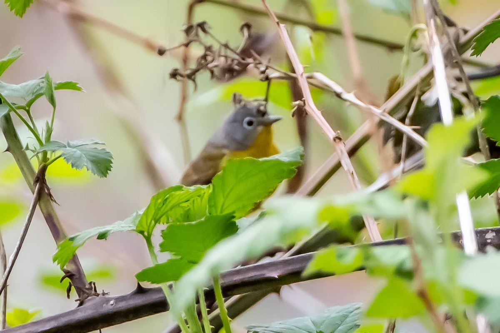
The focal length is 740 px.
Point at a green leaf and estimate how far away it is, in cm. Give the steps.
Location: (252, 242)
Edges: (174, 293), (319, 200)
Size in the image = √((319 - 174)² + (293 - 200)²) = 172 px
Actual size ≈ 6.6 cm
Depth = focal length · actual size / size in the image = 740 · 6.6 / 172 = 28.4 cm
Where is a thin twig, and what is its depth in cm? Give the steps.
Location: (369, 108)
Edges: (313, 73), (426, 143)
Size in the image = √((426 - 313)² + (143 - 73)²) = 133 px
Actual size ≈ 6.9 cm
Depth = focal length · actual size / size in the image = 740 · 6.9 / 133 = 38.4 cm
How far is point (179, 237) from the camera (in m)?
0.327
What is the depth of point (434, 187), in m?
0.284
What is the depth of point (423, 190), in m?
0.284
